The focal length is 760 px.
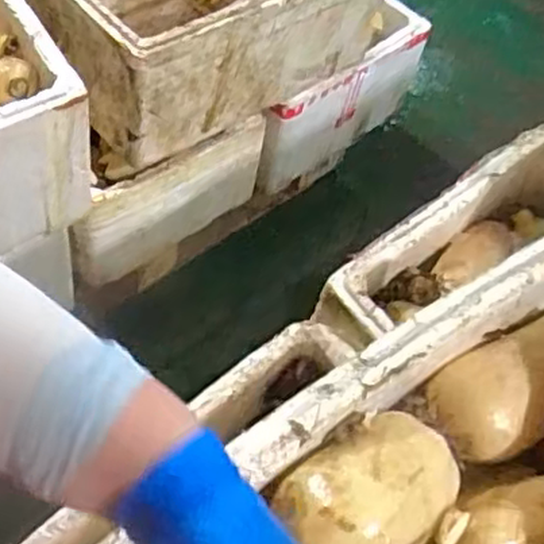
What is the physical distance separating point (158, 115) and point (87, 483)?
3.096 feet

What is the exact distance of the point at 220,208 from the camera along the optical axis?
161.0 centimetres

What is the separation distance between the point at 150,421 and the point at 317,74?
1.26 meters

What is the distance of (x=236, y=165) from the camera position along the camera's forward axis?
1.53m

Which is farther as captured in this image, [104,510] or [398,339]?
[398,339]

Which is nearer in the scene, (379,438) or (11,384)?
(11,384)

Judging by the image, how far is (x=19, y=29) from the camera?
1.12m

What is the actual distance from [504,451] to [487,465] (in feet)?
0.06

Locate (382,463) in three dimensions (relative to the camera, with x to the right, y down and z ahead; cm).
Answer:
(7.2, 13.0, 56.6)

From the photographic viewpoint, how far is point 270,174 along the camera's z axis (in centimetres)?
171.3

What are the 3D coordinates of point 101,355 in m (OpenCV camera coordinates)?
(-0.082, 0.039, 0.359)

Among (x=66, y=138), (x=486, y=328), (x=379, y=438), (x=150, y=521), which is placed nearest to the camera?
(x=150, y=521)

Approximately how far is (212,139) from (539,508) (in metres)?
0.96

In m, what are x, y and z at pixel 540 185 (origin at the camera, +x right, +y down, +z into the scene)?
(0.375, -0.130, 1.164)

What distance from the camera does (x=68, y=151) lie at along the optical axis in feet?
3.57

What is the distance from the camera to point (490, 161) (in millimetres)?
1069

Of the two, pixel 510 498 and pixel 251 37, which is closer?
pixel 510 498

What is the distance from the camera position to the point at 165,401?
0.36m

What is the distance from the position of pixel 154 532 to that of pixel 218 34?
3.232 feet

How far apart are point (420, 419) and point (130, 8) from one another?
1223 mm

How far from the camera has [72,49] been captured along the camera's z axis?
124.1 centimetres

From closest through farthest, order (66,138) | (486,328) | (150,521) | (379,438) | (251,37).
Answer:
(150,521)
(379,438)
(486,328)
(66,138)
(251,37)

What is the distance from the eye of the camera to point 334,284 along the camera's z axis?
0.94 metres
